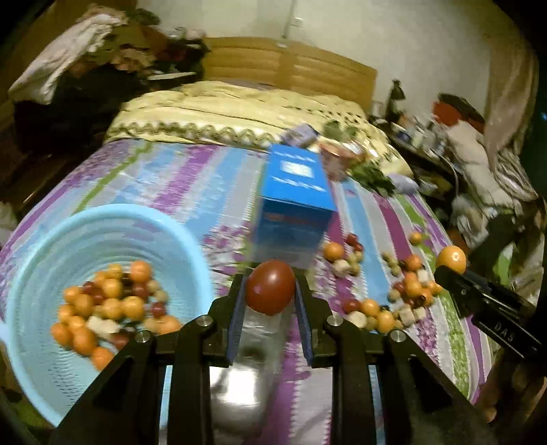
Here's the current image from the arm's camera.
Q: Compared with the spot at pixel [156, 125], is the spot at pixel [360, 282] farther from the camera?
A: no
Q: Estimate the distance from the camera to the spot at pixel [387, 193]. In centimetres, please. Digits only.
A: 68.0
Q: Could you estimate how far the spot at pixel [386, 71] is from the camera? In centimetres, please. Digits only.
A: 121.9
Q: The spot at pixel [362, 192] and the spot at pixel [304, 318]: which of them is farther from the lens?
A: spot at pixel [362, 192]
